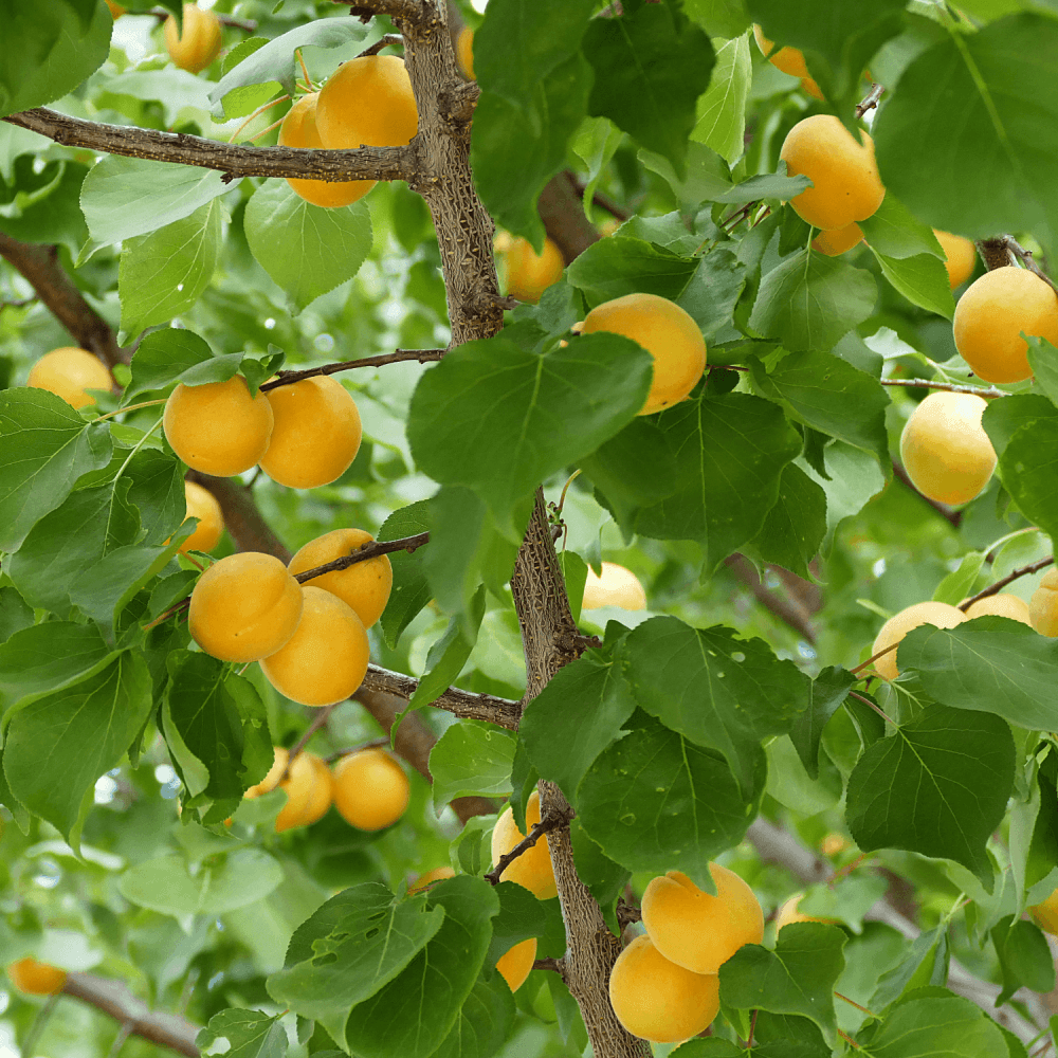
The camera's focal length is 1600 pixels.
The real-world width of the orange-blushed apricot seen at column 657, row 342 is close to 0.044 m.
The range from the camera to the small branch seen at column 353, row 364 is 0.725 m.
The green leaf seen at column 522, row 412 lies at roughly 0.541 m from the camera.
